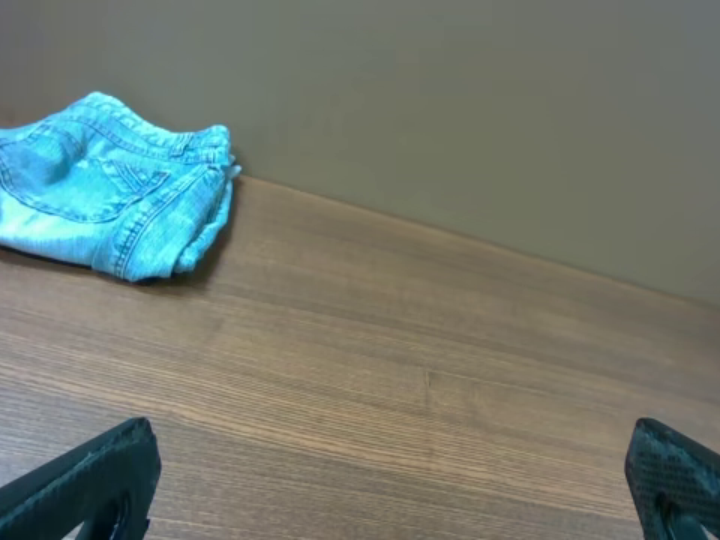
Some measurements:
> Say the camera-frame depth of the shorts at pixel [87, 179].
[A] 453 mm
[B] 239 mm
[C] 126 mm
[A] 453 mm
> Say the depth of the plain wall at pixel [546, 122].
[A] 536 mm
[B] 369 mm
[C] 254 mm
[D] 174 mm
[A] 536 mm
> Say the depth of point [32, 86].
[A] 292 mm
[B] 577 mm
[B] 577 mm
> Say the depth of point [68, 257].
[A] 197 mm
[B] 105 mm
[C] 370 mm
[C] 370 mm
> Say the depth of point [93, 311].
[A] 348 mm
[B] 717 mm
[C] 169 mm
[A] 348 mm
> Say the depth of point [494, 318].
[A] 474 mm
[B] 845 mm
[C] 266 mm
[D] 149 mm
[A] 474 mm
